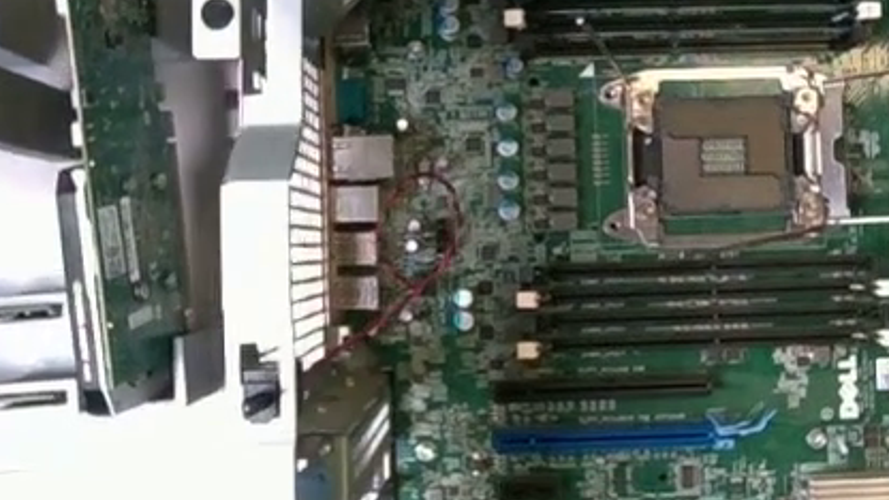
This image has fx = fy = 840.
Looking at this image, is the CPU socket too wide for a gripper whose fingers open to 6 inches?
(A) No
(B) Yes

A

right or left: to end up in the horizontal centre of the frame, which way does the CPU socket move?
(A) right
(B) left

B

